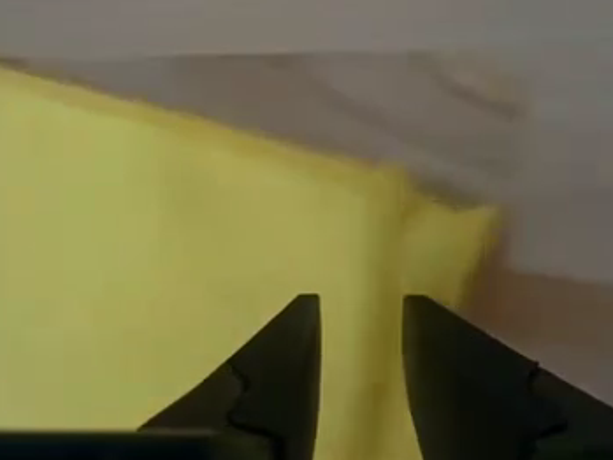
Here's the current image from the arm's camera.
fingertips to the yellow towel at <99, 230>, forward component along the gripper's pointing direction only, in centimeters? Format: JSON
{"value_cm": 5.4}
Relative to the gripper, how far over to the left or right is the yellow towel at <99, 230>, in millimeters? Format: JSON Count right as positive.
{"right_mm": -73}
